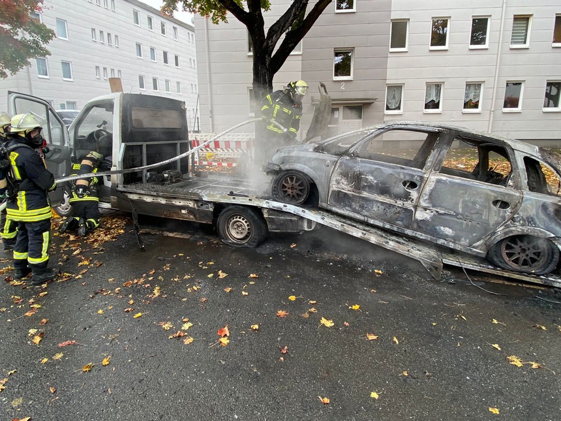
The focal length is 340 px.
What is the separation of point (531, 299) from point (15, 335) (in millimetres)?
5157

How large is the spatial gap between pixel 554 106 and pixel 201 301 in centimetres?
2036

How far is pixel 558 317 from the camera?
3567mm

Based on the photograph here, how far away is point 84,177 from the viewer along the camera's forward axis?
4928 mm

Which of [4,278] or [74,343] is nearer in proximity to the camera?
[74,343]

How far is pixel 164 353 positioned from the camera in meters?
2.89

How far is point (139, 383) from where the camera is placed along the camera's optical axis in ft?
8.43

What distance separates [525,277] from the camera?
13.3ft

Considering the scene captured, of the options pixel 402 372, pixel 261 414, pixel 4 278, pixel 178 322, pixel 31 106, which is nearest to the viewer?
pixel 261 414

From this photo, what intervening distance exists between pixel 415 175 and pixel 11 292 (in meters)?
4.91

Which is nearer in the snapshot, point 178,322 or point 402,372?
point 402,372

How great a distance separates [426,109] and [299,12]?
1152 cm

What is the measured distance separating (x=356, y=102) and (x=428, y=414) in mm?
15465

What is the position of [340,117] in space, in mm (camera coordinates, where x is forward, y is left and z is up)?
(16863, -2959, 4707)

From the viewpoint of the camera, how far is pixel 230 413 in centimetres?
236

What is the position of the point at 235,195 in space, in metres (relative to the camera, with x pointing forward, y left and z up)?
(4.81, 0.66, 0.23)

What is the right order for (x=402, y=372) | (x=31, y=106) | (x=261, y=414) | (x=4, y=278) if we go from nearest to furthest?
(x=261, y=414) < (x=402, y=372) < (x=4, y=278) < (x=31, y=106)

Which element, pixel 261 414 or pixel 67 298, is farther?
pixel 67 298

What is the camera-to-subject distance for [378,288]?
4.03 metres

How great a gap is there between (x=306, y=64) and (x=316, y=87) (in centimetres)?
119

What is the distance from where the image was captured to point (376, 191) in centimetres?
442

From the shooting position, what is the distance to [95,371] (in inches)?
106

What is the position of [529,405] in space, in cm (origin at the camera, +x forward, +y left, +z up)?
(251, -167, -130)
